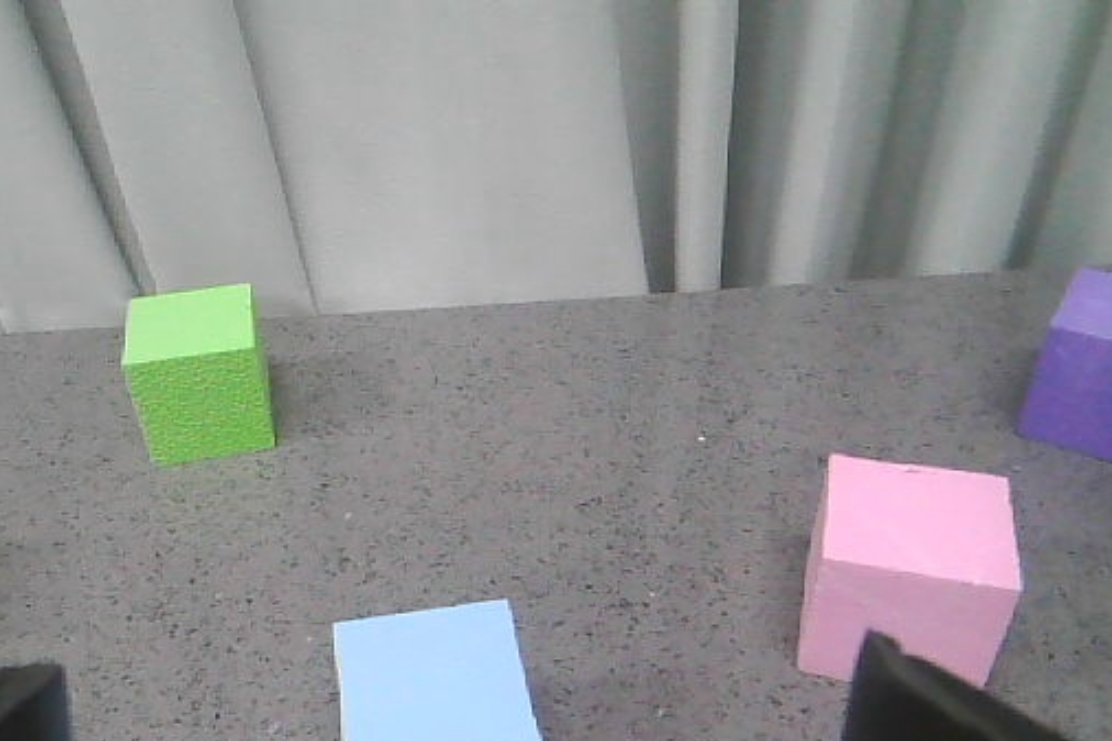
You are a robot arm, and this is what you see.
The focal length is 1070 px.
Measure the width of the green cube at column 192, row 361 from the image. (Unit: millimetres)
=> The real width of the green cube at column 192, row 361 is roughly 62 millimetres.
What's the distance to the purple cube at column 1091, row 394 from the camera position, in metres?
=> The distance between the lens and the purple cube at column 1091, row 394 is 0.475 metres.
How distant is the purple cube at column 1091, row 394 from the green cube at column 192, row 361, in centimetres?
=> The estimated distance from the purple cube at column 1091, row 394 to the green cube at column 192, row 361 is 39.9 centimetres.
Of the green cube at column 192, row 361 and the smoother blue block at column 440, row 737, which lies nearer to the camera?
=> In the comparison between the green cube at column 192, row 361 and the smoother blue block at column 440, row 737, the closer to the camera is the smoother blue block.
